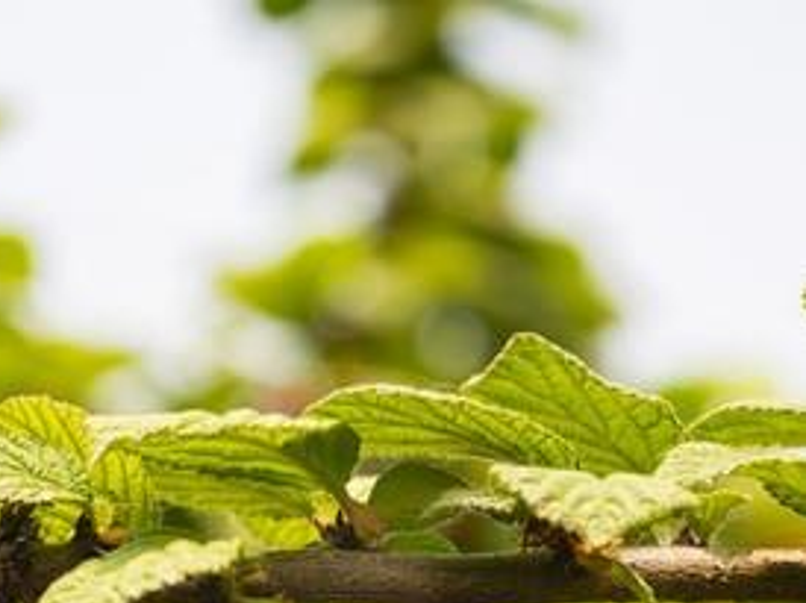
Estimate how far from the lens the green leaf near x=233, y=457 is. Report lengths in centimeters. Tell me briefly.
Depth: 37.2 centimeters.

Compute the depth of the spot at pixel x=169, y=480 in camera coordinates. Report lengths in centimeters. Tell me briefly.
I'd estimate 38.3 centimeters.

Please report the distance between the lens and the serrated leaf near x=442, y=427. Report lengths in centimeters. Tell me briefly.
36.9 centimeters.

distance camera the spot at pixel x=151, y=513
Report lengths in centimeters. Tell me briefly.
38.2 centimeters from the camera.

Depth reading at the spot at pixel x=495, y=383 in centimeters? Tell me briefly.
The camera is 38.4 centimeters from the spot at pixel x=495, y=383.

What is the Euclidean distance between the serrated leaf near x=442, y=427 and the green leaf near x=233, y=457 in centimeters? Tell me briefly.
Just about 2.4 centimeters.

